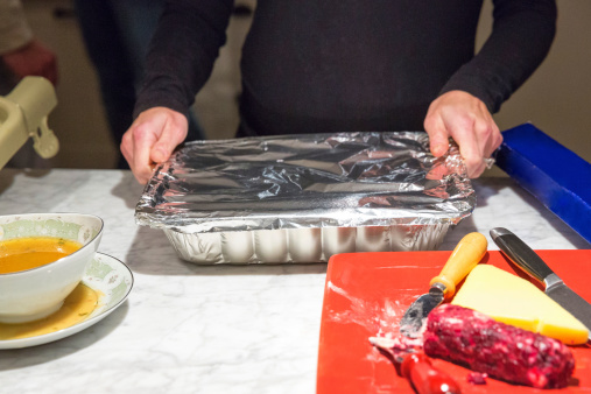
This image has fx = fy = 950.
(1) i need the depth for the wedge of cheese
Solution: 76.4 cm
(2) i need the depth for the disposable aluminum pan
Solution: 90.4 cm
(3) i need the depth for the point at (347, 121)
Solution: 122.7 cm
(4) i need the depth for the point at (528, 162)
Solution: 99.7 cm
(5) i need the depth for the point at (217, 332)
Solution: 81.4 cm
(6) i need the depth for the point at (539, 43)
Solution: 112.8 cm
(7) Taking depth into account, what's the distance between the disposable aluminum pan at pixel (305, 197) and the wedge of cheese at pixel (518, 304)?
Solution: 23.6 cm
